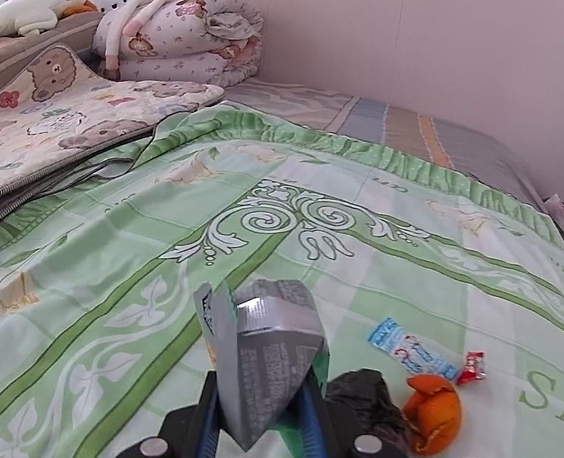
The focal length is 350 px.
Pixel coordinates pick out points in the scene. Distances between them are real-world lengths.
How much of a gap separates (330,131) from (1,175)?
0.737 m

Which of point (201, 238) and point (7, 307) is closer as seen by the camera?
point (7, 307)

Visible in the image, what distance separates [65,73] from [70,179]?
2.899ft

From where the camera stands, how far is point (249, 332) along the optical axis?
108mm

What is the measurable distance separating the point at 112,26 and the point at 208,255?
1.256m

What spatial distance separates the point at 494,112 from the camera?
1.263 m

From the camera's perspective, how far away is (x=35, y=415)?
0.578 ft

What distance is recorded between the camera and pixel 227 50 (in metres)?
1.235

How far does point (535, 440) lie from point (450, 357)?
118 millimetres

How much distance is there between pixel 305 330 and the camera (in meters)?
0.114

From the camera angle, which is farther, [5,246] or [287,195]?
[287,195]

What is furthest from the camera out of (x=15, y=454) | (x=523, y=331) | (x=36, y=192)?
(x=36, y=192)

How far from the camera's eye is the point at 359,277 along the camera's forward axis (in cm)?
36.5

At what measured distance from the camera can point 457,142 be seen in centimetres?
107.5

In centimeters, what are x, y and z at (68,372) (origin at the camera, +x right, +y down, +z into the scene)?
(-16.5, 10.4, 21.5)

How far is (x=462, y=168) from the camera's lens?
81.9 centimetres

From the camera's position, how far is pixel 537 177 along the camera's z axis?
128.0cm

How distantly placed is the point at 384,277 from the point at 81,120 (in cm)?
72.5

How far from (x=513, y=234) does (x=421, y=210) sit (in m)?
0.183

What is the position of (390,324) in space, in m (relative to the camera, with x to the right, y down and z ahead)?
(0.095, 0.080, 0.285)

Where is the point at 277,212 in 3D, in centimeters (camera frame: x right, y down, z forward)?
(-0.6, -2.2, 46.0)

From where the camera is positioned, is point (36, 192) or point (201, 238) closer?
point (201, 238)

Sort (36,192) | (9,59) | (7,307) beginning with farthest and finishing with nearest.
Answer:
(9,59) > (36,192) > (7,307)
